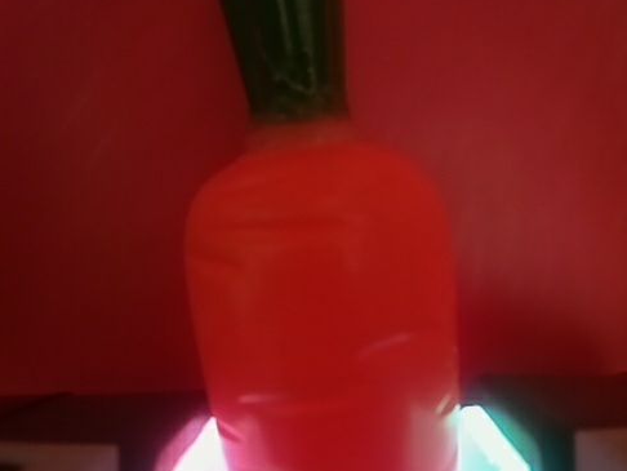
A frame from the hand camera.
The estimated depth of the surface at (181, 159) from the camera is 8.3cm.
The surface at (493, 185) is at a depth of 8.3cm.
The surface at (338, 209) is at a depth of 6.1cm.
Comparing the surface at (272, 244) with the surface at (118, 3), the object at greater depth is the surface at (118, 3).
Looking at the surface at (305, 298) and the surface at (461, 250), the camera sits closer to the surface at (305, 298).
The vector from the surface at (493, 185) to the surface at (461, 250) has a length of 1.4cm.
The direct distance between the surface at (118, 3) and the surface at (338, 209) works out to 6.3cm.
